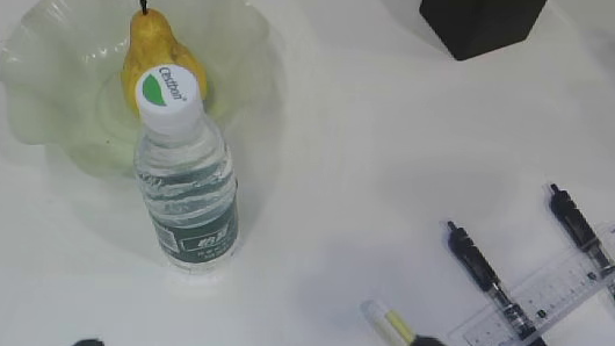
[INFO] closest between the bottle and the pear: The bottle
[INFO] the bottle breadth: 0.05 meters
